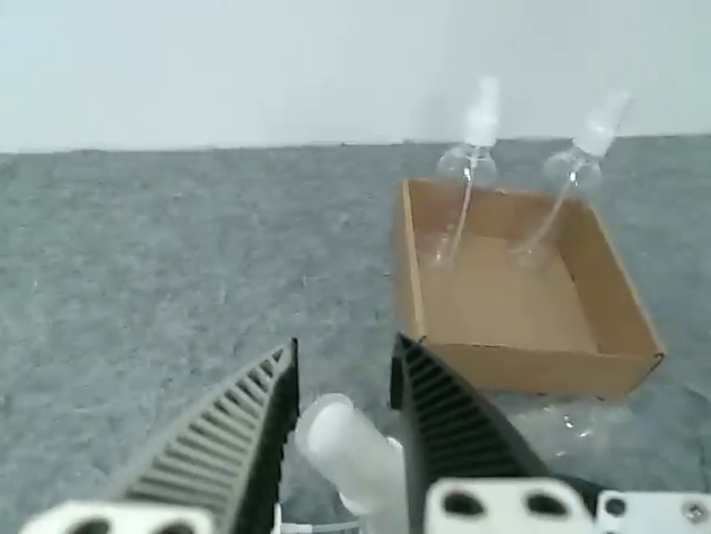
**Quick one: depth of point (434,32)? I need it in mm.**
491

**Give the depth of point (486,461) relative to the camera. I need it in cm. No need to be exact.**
8

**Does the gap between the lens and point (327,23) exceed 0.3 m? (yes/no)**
yes

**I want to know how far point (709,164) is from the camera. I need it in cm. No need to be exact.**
55

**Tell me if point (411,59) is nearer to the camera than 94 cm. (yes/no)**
yes

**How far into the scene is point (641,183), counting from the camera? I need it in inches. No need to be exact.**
21

